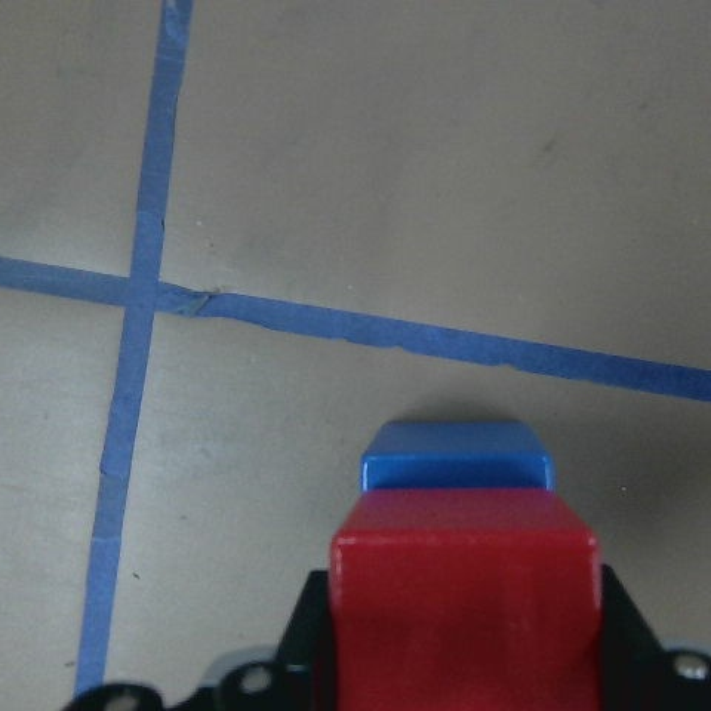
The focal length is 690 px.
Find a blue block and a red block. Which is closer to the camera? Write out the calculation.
Blue block: pixel (411, 455), depth ≈ 17.8 cm
Red block: pixel (467, 588), depth ≈ 13.6 cm
Compare the depths: 13.6 < 17.8
Answer: red block
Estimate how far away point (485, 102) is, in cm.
21.7
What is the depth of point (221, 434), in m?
0.229
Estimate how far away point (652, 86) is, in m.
0.214
